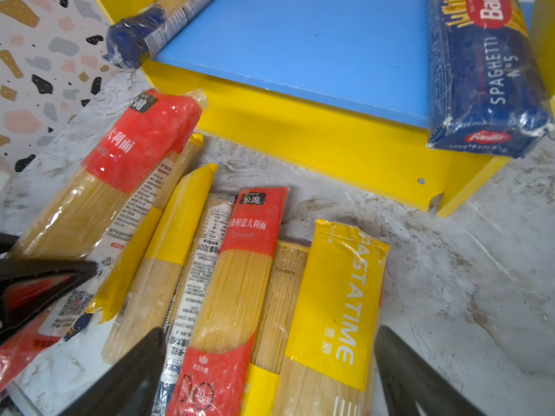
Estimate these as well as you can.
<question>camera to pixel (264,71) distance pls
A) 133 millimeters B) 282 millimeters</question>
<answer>B) 282 millimeters</answer>
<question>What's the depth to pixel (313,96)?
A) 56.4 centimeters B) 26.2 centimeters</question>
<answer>B) 26.2 centimeters</answer>
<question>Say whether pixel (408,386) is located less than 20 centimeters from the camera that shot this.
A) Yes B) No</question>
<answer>A) Yes</answer>
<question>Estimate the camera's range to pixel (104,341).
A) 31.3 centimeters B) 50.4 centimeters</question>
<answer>A) 31.3 centimeters</answer>
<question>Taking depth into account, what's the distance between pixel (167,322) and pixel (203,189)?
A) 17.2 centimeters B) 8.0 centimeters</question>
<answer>A) 17.2 centimeters</answer>
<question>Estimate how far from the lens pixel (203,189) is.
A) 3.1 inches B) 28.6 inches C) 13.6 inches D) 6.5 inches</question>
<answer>C) 13.6 inches</answer>
